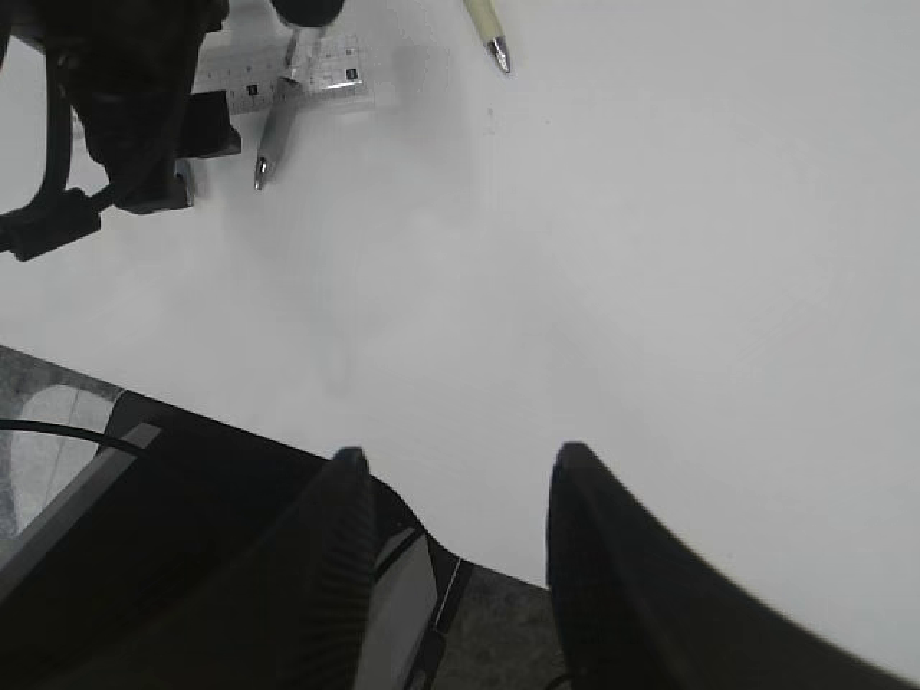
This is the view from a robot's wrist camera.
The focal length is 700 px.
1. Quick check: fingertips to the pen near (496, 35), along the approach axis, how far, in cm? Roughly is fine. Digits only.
27
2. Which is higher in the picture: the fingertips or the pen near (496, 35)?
the pen near (496, 35)
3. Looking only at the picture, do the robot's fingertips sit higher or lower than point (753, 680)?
higher
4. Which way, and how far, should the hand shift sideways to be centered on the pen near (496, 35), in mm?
right by 25
